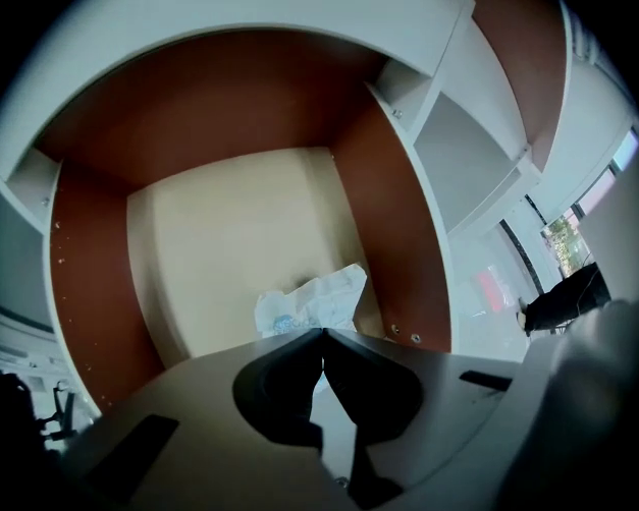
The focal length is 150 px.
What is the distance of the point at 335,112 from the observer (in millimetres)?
130

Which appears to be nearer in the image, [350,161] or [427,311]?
[427,311]

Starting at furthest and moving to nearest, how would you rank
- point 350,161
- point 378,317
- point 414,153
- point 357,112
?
point 378,317
point 350,161
point 357,112
point 414,153

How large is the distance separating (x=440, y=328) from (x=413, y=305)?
0.109 ft

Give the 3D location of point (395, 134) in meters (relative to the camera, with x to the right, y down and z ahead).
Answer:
(0.061, -0.097, 0.097)

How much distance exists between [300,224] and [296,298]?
3.39 inches

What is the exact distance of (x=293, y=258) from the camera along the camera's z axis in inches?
6.71

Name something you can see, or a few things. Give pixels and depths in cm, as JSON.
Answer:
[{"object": "drawer", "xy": [394, 199], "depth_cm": 12.2}, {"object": "crumpled paper", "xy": [316, 300], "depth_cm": 11.8}]

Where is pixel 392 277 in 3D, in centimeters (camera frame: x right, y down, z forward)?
(7.6, 2.3, 15.1)

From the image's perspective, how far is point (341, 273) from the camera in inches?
5.12

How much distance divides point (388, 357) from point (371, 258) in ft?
0.41

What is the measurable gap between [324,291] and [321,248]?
0.07 meters

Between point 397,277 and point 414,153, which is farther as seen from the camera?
point 397,277

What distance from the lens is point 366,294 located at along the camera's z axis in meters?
0.18

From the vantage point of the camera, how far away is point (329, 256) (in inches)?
7.03

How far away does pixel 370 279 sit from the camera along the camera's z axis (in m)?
0.18

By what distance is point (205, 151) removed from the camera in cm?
13.2

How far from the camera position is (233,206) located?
157 millimetres
